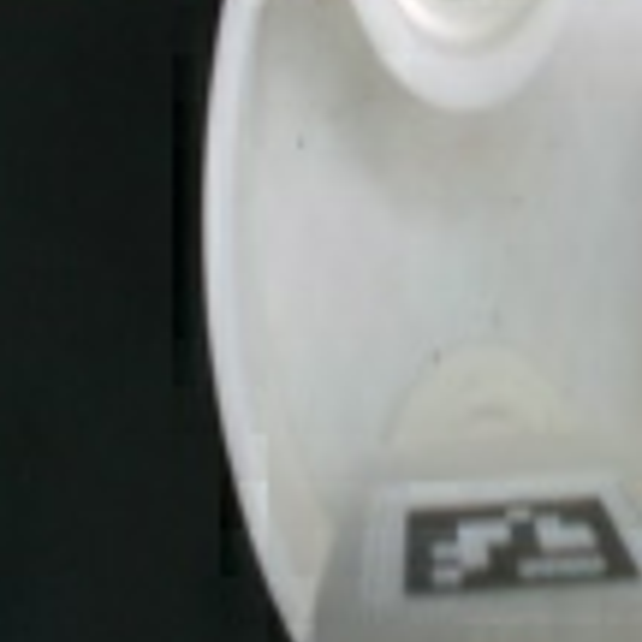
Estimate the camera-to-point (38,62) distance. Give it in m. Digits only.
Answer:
0.143
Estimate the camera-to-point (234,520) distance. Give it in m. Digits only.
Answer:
0.155
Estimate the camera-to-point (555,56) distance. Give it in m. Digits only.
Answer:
0.130
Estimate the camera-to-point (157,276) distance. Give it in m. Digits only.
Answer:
0.148
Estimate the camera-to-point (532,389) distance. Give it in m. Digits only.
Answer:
0.137
